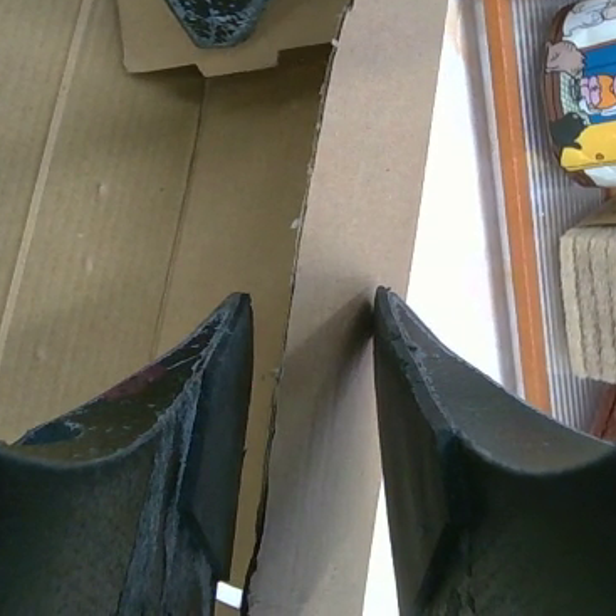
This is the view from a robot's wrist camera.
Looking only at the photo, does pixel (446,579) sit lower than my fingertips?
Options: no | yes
yes
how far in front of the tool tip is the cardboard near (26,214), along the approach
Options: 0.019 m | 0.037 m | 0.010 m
0.037 m
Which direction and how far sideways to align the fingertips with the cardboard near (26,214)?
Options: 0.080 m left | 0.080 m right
0.080 m left
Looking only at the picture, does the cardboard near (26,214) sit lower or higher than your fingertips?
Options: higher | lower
higher
